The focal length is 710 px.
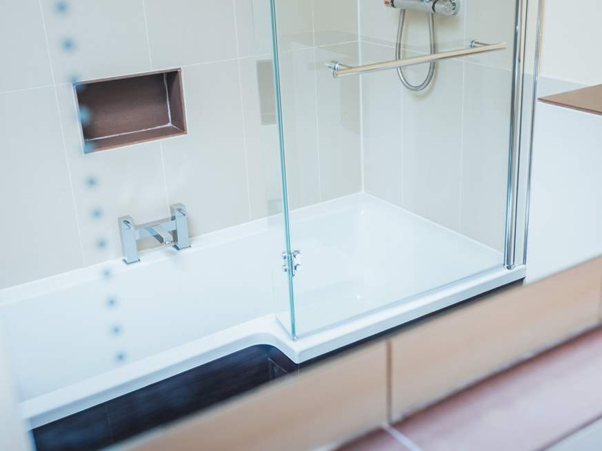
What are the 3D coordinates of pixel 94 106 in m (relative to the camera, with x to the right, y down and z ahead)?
(-0.65, -0.38, 2.28)

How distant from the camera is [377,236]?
182cm

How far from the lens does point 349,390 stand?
72cm

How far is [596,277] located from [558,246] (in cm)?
17

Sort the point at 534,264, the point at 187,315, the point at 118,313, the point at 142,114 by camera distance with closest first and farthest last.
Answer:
the point at 534,264 < the point at 187,315 < the point at 118,313 < the point at 142,114

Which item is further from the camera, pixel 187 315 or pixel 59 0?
pixel 59 0

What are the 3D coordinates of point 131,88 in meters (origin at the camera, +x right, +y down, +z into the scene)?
(-0.56, -0.45, 2.37)

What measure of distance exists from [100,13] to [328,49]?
0.76 meters

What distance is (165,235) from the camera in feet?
7.84

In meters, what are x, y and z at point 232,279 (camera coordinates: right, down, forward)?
(-0.19, 0.15, 2.02)

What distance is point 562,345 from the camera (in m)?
0.85

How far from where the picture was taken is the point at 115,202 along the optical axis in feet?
7.76

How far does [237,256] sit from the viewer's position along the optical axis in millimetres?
2219

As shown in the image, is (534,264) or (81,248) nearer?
(534,264)

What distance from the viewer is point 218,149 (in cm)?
253

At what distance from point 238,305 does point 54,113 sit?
88 cm

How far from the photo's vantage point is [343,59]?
1.97 m

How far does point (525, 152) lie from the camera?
1387 mm

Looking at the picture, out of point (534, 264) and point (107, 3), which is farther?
point (107, 3)

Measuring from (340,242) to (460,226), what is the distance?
0.35m

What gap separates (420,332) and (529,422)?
148 mm

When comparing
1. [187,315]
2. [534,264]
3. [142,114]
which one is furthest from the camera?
[142,114]

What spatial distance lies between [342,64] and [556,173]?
37.1 inches
